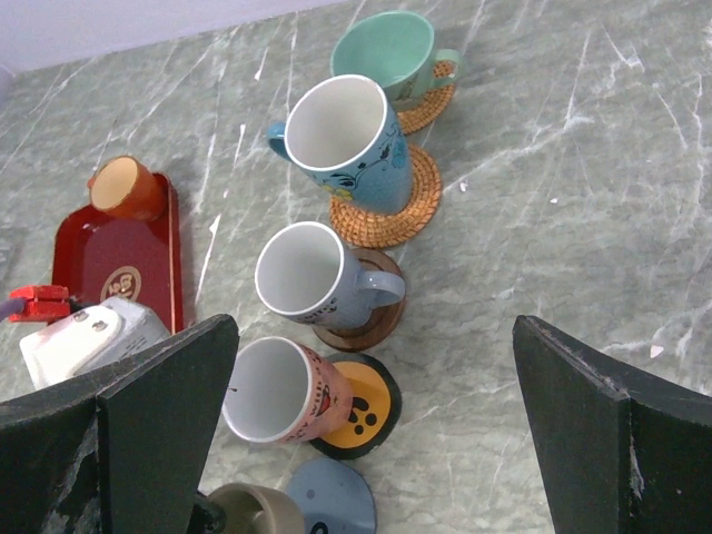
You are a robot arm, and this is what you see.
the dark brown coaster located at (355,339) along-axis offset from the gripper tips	13 cm
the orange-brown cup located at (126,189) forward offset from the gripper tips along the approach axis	29 cm
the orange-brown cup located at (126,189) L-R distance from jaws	left: 26 cm
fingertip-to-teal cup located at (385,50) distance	36 cm
